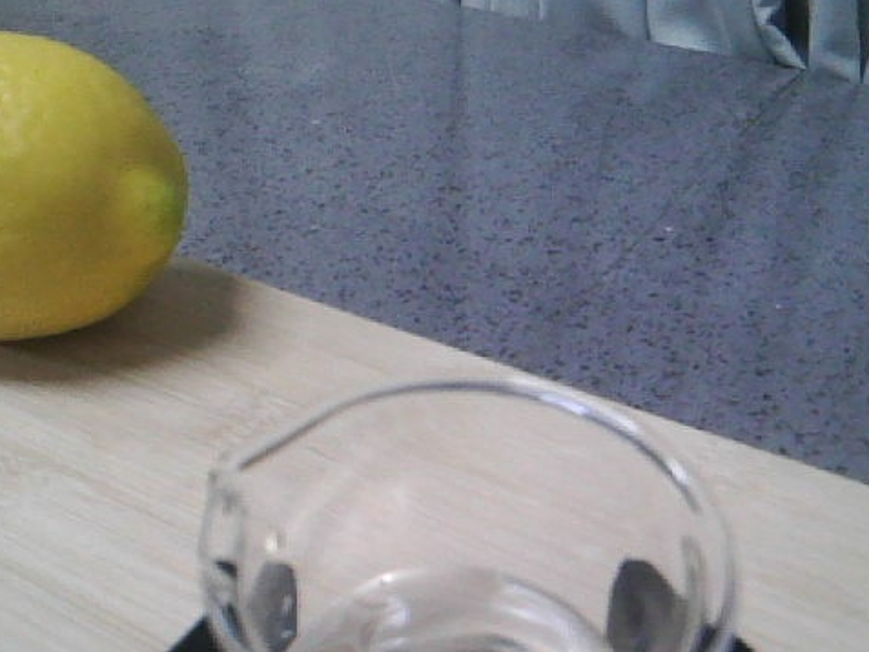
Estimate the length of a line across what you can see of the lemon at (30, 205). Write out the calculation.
True size ≈ 6.2 cm
Opposite edges: (30, 35), (30, 336)
Apparent size = 336 - 35 = 301 px
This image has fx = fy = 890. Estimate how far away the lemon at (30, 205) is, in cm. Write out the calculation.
Distance from the camera = focal length * true size / apparent size = 890 * 6.2 / 301 = 18.3 cm
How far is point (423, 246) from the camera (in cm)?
29.2
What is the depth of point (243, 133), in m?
0.362
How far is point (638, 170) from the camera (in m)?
0.347
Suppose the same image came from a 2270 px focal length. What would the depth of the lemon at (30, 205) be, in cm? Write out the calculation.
Distance from the camera = focal length * true size / apparent size = 2270 * 6.2 / 301 = 46.8 cm
